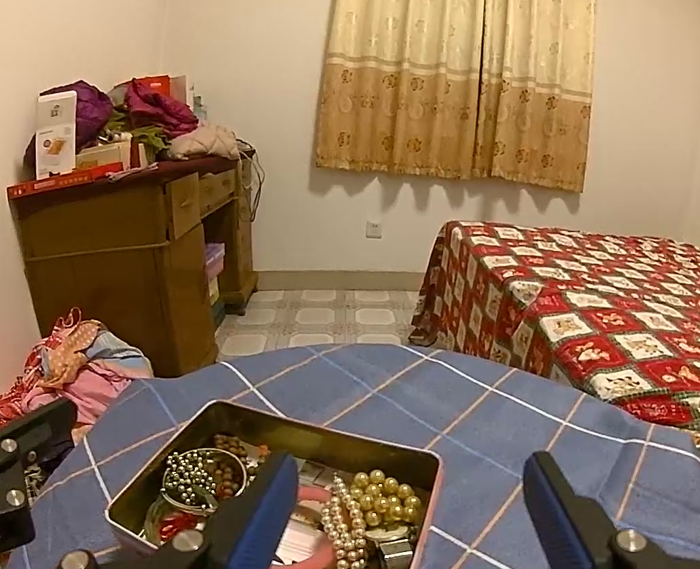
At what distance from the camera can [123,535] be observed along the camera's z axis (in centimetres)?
20.0

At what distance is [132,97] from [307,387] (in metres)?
1.458

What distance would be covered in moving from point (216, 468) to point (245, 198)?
190.3 centimetres

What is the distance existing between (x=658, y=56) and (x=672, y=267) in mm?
1870

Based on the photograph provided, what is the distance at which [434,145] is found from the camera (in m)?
2.080

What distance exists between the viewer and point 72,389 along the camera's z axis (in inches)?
37.56

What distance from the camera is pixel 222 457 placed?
29.4 cm

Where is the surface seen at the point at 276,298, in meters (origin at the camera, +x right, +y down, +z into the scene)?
(-0.407, 0.072, 2.284)

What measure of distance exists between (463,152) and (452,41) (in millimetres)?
635

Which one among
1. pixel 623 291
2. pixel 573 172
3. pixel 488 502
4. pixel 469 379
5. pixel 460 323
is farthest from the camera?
pixel 573 172

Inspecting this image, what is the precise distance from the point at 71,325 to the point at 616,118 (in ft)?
9.338

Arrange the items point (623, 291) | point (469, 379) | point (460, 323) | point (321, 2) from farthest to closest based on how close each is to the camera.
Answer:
point (321, 2) > point (460, 323) > point (623, 291) > point (469, 379)

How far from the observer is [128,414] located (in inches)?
14.47

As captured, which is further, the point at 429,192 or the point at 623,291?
the point at 429,192

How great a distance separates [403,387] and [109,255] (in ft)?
3.468

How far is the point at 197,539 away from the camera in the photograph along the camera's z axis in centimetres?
7.0

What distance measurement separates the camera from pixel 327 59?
1.947 m

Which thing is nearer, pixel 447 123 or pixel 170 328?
pixel 170 328

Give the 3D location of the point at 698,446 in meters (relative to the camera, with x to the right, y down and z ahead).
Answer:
(0.357, 0.154, 0.292)

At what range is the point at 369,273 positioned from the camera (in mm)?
2411

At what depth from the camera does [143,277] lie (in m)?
1.131

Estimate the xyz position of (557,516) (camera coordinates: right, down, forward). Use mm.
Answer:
(45, 50, 73)

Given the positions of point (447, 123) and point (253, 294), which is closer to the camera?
point (447, 123)
